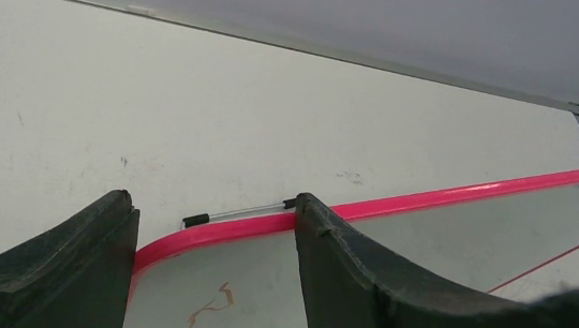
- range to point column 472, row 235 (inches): 10.4
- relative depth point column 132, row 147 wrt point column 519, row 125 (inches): -13.1
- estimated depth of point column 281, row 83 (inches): 25.2
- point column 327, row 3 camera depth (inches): 26.5
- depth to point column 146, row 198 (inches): 18.4
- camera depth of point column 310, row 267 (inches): 4.7
